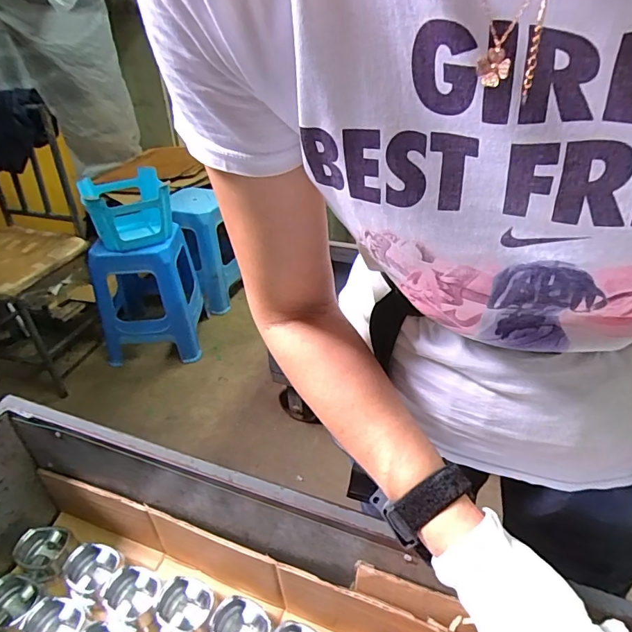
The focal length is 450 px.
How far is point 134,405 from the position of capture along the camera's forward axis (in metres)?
1.495

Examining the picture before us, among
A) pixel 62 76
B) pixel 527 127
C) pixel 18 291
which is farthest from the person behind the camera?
pixel 62 76

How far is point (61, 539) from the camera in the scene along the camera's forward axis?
0.651 meters

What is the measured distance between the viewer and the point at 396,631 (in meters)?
0.508

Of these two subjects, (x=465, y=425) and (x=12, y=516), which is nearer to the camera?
(x=465, y=425)

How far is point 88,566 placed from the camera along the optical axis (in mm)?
623

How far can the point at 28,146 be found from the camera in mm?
1489

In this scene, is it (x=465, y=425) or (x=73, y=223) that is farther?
(x=73, y=223)

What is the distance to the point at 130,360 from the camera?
1.646 meters

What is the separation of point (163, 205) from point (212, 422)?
73.4 cm

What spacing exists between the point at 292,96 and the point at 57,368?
1.655 meters

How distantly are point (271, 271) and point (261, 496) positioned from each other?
0.982 ft

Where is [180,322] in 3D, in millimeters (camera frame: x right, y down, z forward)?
(-493, 26, 1601)

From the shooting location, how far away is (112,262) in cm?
146.0

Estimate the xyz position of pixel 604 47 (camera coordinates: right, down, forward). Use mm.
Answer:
(94, -87, 148)

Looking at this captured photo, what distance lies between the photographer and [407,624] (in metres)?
0.486

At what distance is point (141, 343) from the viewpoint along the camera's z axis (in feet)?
5.461

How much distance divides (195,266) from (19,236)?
61.2cm

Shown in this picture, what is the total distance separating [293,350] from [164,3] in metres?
0.231

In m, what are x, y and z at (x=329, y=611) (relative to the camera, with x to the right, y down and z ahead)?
(0.016, 0.367, 0.550)

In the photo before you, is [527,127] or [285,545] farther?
[285,545]

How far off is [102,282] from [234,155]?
4.972ft

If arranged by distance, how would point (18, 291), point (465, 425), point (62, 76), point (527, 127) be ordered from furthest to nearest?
point (62, 76) → point (18, 291) → point (465, 425) → point (527, 127)
